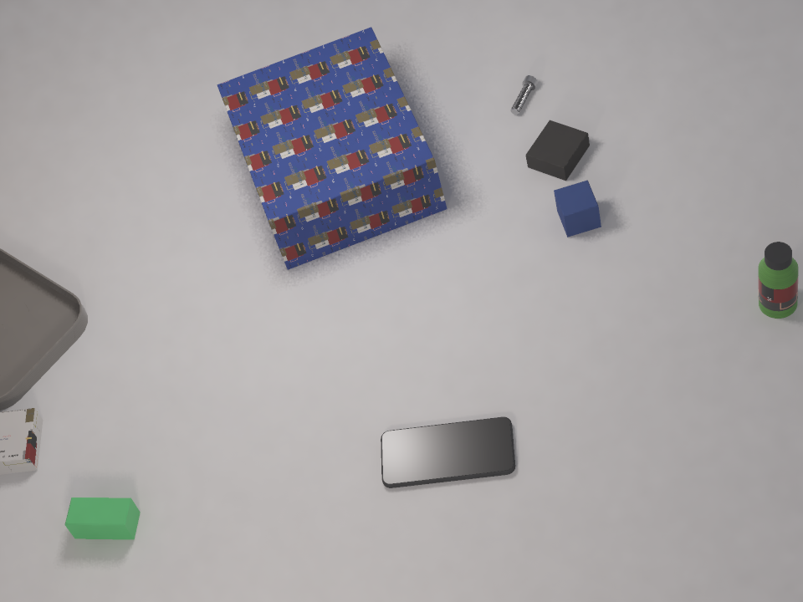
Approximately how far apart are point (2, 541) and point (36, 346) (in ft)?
0.88

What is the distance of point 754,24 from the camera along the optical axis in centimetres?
217.0

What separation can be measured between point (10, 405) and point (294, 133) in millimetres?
481

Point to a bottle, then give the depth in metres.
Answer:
[778, 281], 1.849 metres

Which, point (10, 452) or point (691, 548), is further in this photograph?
point (10, 452)

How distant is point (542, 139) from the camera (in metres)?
2.09

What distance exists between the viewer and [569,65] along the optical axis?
7.173 feet

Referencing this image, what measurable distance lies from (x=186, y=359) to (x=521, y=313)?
16.15 inches

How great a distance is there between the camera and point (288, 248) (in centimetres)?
204.2

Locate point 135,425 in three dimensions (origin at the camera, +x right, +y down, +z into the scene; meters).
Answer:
(-0.315, 0.148, 1.978)

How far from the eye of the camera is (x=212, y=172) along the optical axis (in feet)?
7.18

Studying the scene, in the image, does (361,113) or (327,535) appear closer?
(327,535)

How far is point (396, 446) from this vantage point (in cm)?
188.8

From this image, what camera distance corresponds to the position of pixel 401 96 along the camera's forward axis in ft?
6.80

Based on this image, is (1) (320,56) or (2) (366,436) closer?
(2) (366,436)

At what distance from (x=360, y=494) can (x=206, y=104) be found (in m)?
0.66

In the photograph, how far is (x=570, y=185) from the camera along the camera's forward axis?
2015 mm

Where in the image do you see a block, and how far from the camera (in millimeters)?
[102,518], 1867 millimeters

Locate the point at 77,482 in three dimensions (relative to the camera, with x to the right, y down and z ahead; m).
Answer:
(-0.379, 0.212, 1.946)
